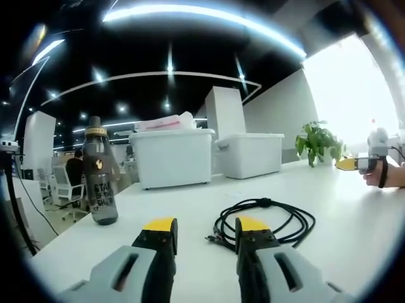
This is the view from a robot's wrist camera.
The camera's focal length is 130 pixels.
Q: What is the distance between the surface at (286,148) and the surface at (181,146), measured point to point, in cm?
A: 283.7 centimeters
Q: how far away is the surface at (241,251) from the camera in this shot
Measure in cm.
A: 6.2 centimeters
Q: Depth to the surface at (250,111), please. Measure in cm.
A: 399.4 centimeters
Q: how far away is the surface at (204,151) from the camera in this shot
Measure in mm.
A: 647 millimeters
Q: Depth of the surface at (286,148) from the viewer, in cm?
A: 268.1 centimeters
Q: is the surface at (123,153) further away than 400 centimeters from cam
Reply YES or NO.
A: YES
